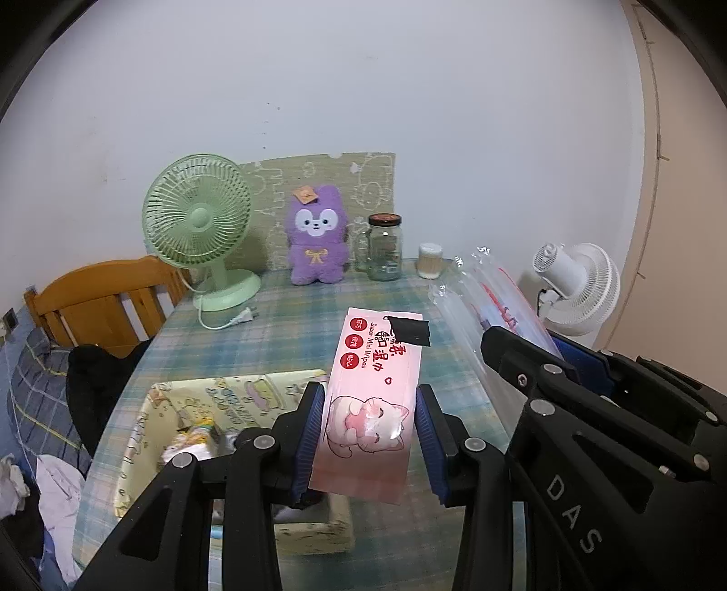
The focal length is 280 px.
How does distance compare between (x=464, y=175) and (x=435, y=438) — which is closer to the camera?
(x=435, y=438)

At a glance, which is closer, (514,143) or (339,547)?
(339,547)

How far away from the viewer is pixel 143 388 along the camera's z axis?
34.3 cm

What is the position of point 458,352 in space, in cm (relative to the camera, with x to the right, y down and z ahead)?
(14.4, 5.4, 42.0)

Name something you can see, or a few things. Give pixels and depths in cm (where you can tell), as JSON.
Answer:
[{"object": "yellow patterned storage box", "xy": [136, 437]}, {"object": "pink wet-wipe pack", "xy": [370, 400], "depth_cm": 11.6}]

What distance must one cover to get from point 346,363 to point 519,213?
0.800 metres

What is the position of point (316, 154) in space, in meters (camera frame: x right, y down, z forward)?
(-0.114, -0.372, 0.552)

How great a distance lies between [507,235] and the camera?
731 mm

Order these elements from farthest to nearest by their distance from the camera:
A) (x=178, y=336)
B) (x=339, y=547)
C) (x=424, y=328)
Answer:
(x=178, y=336) → (x=339, y=547) → (x=424, y=328)

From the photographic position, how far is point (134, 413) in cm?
29.8

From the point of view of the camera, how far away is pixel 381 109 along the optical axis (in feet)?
1.673

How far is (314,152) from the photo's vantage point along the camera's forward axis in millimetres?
550

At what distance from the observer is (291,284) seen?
0.617 metres

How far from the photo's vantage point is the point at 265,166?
1.790 feet

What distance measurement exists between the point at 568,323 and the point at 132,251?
4.045 feet

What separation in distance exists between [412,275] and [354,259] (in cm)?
16.0

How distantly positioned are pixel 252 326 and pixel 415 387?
433 millimetres

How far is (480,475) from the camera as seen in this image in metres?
0.061
